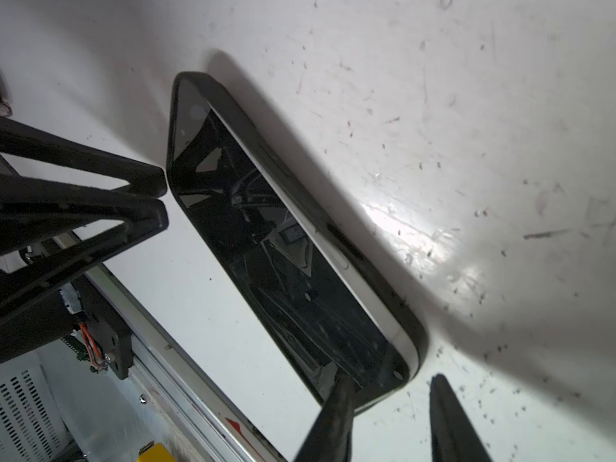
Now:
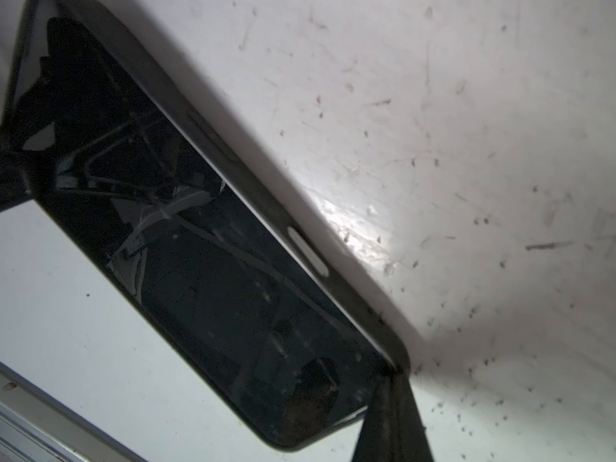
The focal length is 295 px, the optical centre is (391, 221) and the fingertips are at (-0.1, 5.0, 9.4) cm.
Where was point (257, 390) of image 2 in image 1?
[314, 363]
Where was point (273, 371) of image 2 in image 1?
[321, 348]
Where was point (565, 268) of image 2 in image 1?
[563, 256]
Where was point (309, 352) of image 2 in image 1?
[341, 335]
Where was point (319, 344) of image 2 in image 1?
[347, 328]
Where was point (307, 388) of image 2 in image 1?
[345, 367]
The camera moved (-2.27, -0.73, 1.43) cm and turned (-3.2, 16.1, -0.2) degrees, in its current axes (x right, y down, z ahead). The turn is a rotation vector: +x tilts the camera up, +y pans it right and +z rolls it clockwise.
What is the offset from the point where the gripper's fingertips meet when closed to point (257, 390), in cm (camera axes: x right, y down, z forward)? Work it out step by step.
Same point in image 1: (314, 363)
Lens distortion: small
With the camera's turn undone = (314, 363) rotated by (3.2, -16.1, 0.2) degrees = (219, 359)
Disparity in x = 219 - 257 = -38 px
Pixels from centre = 219 - 391 = -172 px
Depth = (focal length * move right - pixels from centre * move ahead) / disparity = (295 * (-2.27) - (-172) * 1.43) / (-38) = (-669.65 - (-245.96)) / (-38) = -423.69 / (-38) = 11.1 cm
Right of the camera ~ -5.1 cm
Down from the camera ~ 5.9 cm
Offset = (right, down, depth) - fingertips = (-5.1, 5.9, 11.1) - (-0.1, 5.0, 9.4) = (-5.0, 0.9, 1.7) cm
Would closing now pinch that exact spot? maybe
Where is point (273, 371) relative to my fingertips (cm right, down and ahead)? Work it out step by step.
Same point in image 1: (321, 348)
Lens distortion: small
With the camera's turn undone = (321, 348) rotated by (3.2, -16.1, 0.2) degrees = (227, 342)
Disparity in x = 227 - 273 = -46 px
Pixels from centre = 227 - 391 = -164 px
Depth = (focal length * move right - pixels from centre * move ahead) / disparity = (295 * (-2.27) - (-164) * 1.43) / (-46) = (-669.65 - (-234.52)) / (-46) = -435.13 / (-46) = 9.5 cm
Right of the camera ~ -3.8 cm
Down from the camera ~ 4.5 cm
Offset = (right, down, depth) - fingertips = (-3.8, 4.5, 9.5) - (-0.1, 5.0, 9.4) = (-3.7, -0.5, 0.1) cm
Would closing now pinch that exact spot? maybe
